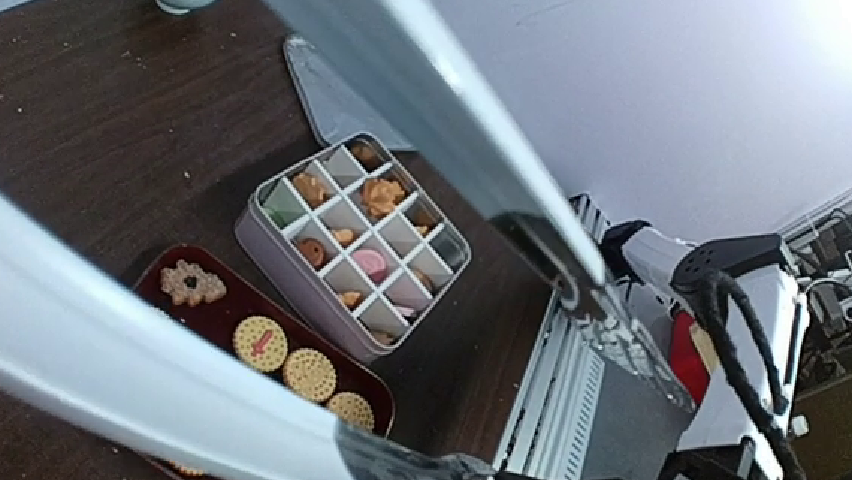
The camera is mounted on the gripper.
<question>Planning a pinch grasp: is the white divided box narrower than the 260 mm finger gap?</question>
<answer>Yes</answer>
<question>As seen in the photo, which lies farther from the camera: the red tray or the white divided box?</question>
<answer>The white divided box</answer>
